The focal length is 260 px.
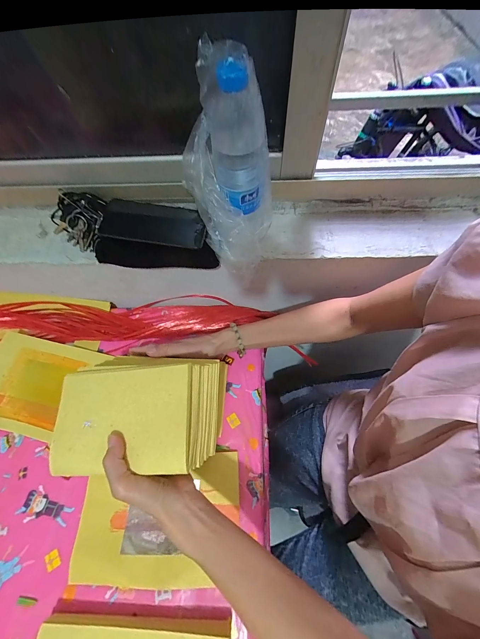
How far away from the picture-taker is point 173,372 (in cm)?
31.6

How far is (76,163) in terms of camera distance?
411 mm

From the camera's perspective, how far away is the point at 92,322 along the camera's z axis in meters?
0.523

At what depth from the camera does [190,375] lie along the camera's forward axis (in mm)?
315

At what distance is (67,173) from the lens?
42.2cm

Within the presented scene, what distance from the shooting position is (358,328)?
0.422 metres

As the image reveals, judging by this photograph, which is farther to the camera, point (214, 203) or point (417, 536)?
point (214, 203)

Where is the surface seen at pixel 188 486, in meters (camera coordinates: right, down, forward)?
(-0.060, 0.192, 0.304)

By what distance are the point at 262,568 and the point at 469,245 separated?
1.159ft

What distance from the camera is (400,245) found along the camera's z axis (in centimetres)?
43.3

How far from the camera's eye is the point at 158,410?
305mm

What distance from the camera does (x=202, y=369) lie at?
344 mm

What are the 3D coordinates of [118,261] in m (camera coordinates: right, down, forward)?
(-0.196, -0.094, 0.425)

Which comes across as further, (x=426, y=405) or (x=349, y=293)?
(x=349, y=293)

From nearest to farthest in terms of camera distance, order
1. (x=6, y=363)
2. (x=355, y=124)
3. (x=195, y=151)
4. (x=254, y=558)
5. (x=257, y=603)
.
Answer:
1. (x=257, y=603)
2. (x=254, y=558)
3. (x=195, y=151)
4. (x=6, y=363)
5. (x=355, y=124)

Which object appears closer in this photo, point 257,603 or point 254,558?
point 257,603

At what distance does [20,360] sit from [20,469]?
0.610ft

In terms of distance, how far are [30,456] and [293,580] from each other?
0.434 m

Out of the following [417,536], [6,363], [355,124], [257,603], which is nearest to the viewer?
[417,536]

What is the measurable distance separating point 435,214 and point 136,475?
59.1 centimetres

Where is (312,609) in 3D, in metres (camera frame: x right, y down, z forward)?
(0.067, 0.271, 0.247)

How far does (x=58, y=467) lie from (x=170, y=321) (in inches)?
10.95

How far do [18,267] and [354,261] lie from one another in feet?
1.883
